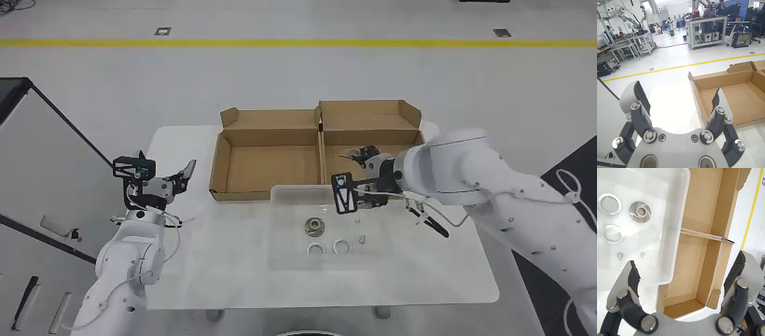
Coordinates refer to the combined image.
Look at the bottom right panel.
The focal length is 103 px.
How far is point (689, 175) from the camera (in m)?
0.243
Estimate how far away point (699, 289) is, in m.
0.496
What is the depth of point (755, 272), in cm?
8.7
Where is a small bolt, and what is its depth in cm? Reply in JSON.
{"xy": [619, 256], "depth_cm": 28.7}
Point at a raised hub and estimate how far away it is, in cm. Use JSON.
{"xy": [639, 211], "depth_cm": 27.1}
